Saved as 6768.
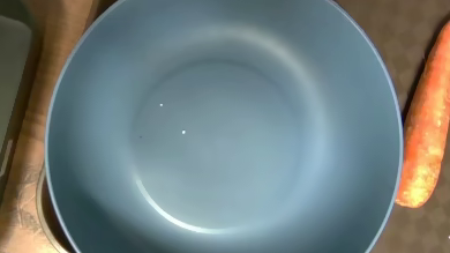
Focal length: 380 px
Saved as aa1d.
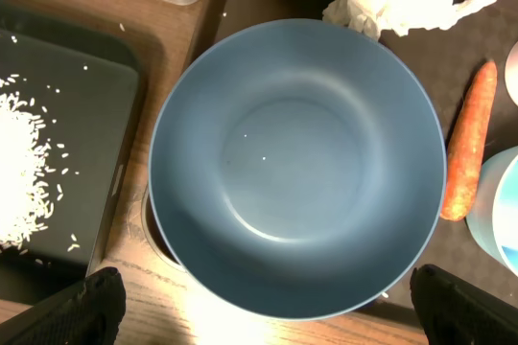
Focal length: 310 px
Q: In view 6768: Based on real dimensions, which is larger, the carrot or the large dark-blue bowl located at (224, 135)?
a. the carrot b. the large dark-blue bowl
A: b.
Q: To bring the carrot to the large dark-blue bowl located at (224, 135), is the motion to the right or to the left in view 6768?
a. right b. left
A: b.
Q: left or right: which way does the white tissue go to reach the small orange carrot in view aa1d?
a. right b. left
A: a.
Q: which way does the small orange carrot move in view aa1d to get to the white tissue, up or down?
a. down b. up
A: b.
